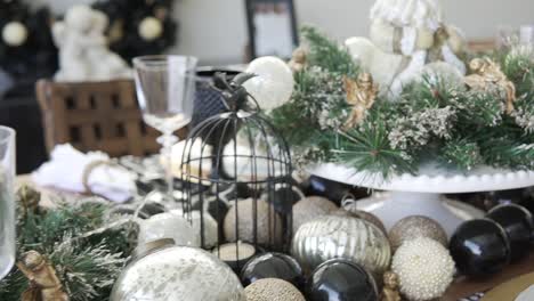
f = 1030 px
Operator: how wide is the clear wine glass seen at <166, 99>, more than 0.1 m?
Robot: No.
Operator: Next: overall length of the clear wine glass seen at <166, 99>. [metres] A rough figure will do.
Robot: 0.2
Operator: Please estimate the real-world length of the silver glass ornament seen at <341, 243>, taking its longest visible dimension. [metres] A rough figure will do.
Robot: 0.1
